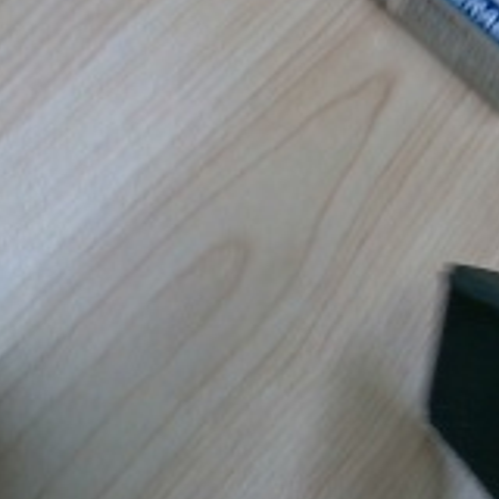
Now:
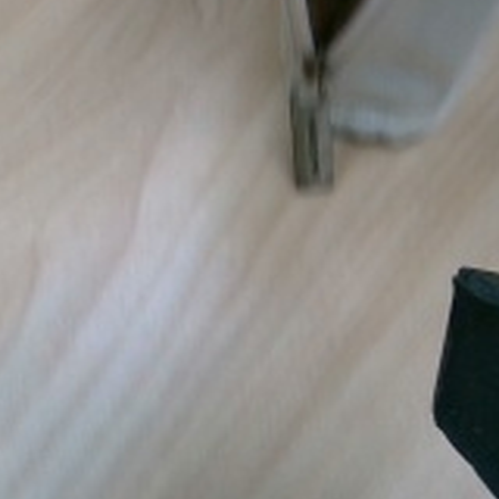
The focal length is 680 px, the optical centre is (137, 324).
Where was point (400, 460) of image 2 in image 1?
[152, 134]
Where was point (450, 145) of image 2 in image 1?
out of view
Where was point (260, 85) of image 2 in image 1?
out of view
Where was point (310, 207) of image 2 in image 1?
out of view
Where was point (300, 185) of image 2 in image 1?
out of view
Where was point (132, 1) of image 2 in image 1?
out of view
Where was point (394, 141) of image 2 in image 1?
out of view
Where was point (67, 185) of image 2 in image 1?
out of view
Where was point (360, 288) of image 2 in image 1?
out of view
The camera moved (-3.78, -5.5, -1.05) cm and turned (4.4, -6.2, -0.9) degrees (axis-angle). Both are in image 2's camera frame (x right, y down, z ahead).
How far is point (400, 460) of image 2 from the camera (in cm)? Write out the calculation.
Match in image 1: (152, 134)
Lens distortion: small
Corrected for the turn = (152, 134) rotated by (-4.4, 6.2, 0.9) degrees = (228, 189)
Disparity in y = 189 - 460 = -271 px
Pixels from centre = 189 - 324 = -135 px
Depth = (focal length * move down - pixels from centre * move ahead) / disparity = (680 * (-5.5) - (-135) * (-1.05)) / (-271) = (-3740 - 141.75) / (-271) = -3881.75 / (-271) = 14.3 cm
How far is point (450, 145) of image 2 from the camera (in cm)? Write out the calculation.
Match in image 1: out of view, so can't triangulate
Estimated depth: about 18.1 cm
